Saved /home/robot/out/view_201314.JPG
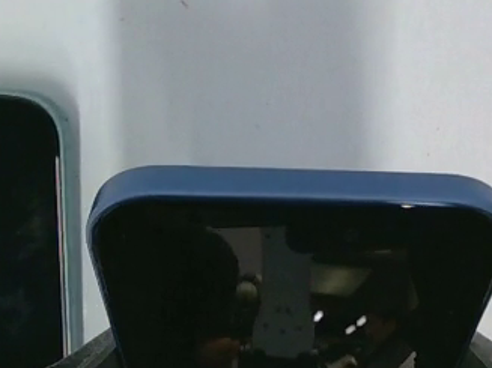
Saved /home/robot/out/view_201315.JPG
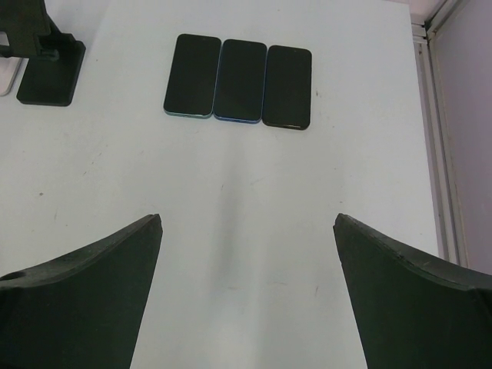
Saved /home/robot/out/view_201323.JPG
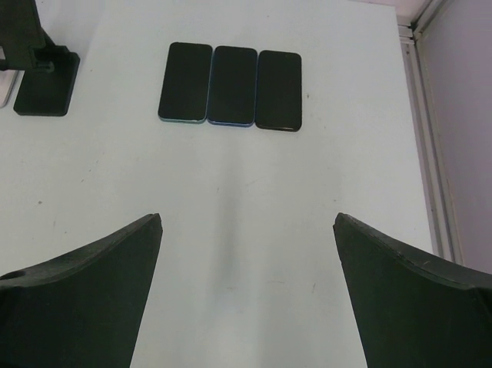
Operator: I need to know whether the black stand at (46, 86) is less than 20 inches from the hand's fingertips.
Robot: yes
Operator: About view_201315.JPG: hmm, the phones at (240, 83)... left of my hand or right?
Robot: left
